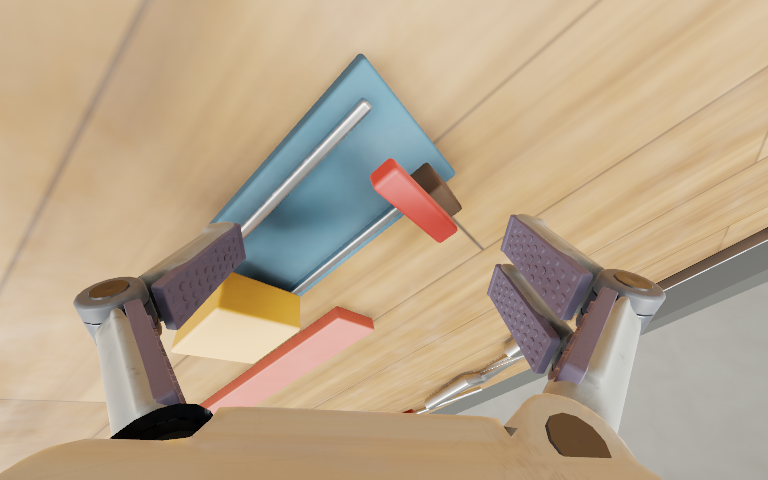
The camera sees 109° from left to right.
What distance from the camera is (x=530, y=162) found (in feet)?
0.596

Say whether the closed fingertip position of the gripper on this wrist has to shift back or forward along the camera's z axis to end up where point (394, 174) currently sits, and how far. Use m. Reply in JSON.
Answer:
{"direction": "back", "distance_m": 0.032}

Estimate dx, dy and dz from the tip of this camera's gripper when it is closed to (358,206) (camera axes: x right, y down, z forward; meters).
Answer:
(-0.010, -0.024, 0.029)

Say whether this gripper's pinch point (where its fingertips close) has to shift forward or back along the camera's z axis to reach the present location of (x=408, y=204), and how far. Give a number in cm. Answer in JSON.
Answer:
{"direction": "back", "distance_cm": 2.1}

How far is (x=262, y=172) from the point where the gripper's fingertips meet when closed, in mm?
65

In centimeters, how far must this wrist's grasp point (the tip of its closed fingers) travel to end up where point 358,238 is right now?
4.2

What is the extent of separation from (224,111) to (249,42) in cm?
3.1

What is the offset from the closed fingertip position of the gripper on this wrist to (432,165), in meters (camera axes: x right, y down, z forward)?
(0.032, -0.045, 0.021)

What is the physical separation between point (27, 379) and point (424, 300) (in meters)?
0.340

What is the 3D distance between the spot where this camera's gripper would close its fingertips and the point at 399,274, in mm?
112

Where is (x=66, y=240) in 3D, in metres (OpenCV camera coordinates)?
(-0.169, 0.000, 0.146)

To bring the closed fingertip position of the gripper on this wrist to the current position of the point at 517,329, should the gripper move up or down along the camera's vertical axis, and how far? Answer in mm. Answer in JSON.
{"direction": "down", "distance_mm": 32}

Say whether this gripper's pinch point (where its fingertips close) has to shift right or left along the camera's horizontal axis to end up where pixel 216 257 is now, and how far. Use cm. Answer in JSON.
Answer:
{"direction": "left", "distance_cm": 6.1}

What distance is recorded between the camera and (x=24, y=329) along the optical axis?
184 mm

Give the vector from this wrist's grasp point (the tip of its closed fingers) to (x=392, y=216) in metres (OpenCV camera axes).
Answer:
(0.010, -0.018, 0.032)

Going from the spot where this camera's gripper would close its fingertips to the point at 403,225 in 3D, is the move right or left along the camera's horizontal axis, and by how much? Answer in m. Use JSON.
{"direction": "right", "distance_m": 0.019}

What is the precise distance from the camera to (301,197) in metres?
0.146

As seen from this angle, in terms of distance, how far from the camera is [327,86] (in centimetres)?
12.3

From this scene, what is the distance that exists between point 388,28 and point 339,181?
6.9 cm

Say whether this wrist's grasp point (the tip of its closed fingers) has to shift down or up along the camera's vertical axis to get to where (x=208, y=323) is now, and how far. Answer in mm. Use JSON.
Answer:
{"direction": "down", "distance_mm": 38}
